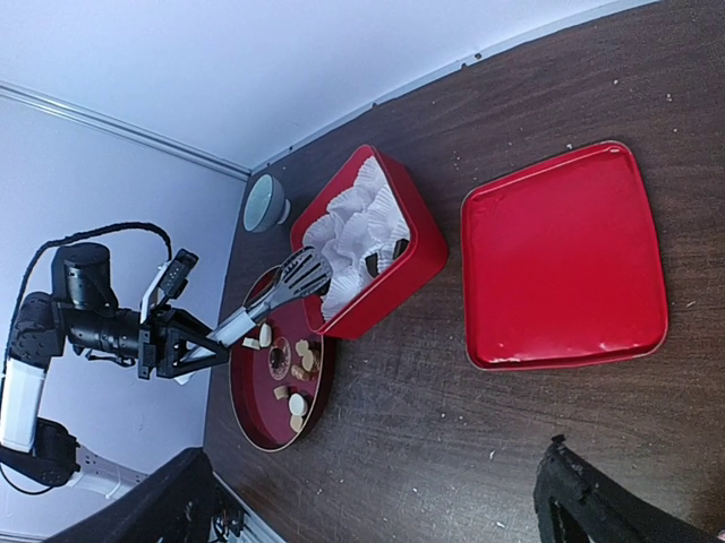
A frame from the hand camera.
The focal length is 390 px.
Give an estimate of the distance between the surface at (355, 279) and the surface at (681, 303).

Roughly 13.9 inches.

Is the surface at (656, 442) located more distant from the camera compared to the surface at (339, 364)? Return a boolean.

False

Depth of the surface at (443, 233) from the viewer?

Roughly 16.4 inches.

